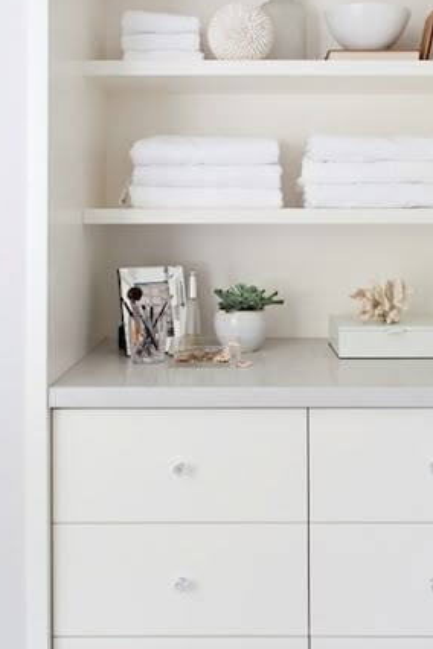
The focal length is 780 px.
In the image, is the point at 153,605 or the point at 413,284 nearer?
the point at 153,605

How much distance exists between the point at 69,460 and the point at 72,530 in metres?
0.15

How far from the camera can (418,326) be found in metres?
1.90

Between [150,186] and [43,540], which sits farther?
[150,186]

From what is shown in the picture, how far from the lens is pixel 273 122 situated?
2.19 meters

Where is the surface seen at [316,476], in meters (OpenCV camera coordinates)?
(0.21, 0.31, 1.63)

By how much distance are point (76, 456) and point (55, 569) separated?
24 centimetres

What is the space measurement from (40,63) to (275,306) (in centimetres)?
96

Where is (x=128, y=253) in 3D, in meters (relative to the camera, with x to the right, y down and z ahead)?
(-0.25, -0.20, 2.24)

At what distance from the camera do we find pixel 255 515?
1636mm

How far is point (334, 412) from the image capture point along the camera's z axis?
161 cm

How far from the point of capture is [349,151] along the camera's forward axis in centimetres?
192

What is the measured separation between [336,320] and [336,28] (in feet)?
2.48

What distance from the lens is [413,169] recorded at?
1.91m

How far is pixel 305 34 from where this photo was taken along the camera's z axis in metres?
2.17

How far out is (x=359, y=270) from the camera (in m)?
2.22

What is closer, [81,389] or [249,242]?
[81,389]

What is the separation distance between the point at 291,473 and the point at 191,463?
21 cm

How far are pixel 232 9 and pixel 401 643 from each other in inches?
60.2

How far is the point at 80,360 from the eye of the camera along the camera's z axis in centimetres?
194

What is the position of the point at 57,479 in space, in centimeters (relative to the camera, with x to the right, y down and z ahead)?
(-33, 32, 165)
